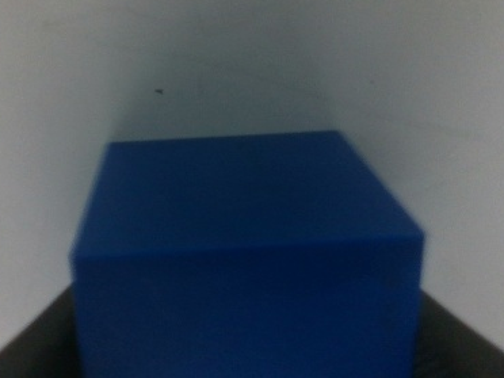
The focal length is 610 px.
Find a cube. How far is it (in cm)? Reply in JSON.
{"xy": [247, 255], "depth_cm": 9.2}
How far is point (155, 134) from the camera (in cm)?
13.8
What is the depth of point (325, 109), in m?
0.139
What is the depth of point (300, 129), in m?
0.140
